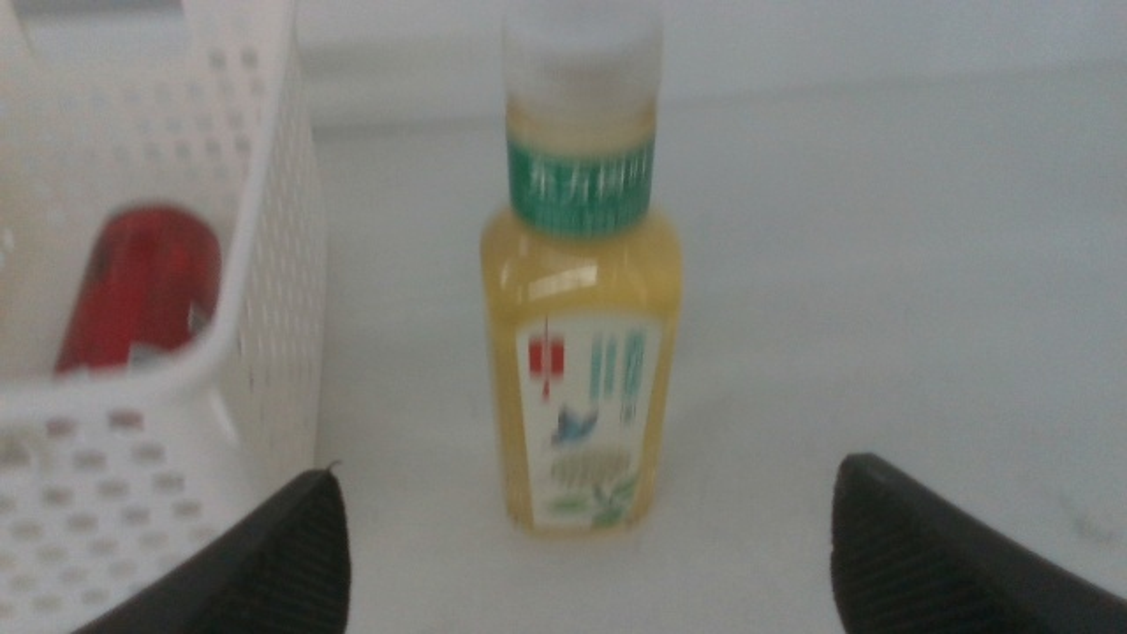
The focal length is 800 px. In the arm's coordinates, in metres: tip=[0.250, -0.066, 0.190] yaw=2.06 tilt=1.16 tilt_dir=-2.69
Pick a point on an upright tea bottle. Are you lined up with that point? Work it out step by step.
Upright tea bottle: at (585, 302)
Spot straight below the gripper: below the picture
Offset right in the picture ≈ 0.007 m
Offset up in the picture ≈ 0.100 m
Picture right, in the arm's axes = (cos(yaw), sin(yaw)) = (cos(2.06), sin(2.06)) = (-0.470, 0.883)
Picture up, in the arm's axes = (-sin(yaw), cos(yaw)) = (-0.883, -0.470)
Move = offset right * picture right + offset up * picture up = 0.007 * (-0.470, 0.883) + 0.100 * (-0.883, -0.470) = (-0.092, -0.041) m
Goal = tip + move = (0.250, -0.066) + (-0.092, -0.041) = (0.158, -0.107) m
Distance to move = sqrt((-0.092)^2 + (-0.041)^2) = 0.101 m
Lined up (within 0.02 m)? 0.101 >= 0.02, so no
